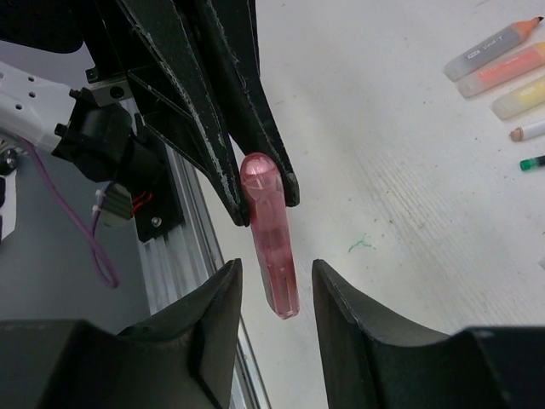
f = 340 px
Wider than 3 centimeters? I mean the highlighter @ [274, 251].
no
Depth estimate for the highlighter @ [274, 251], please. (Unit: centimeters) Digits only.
11.6
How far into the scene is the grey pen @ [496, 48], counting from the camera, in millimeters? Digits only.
350
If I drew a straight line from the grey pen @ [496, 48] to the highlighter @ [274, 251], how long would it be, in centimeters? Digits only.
37.8
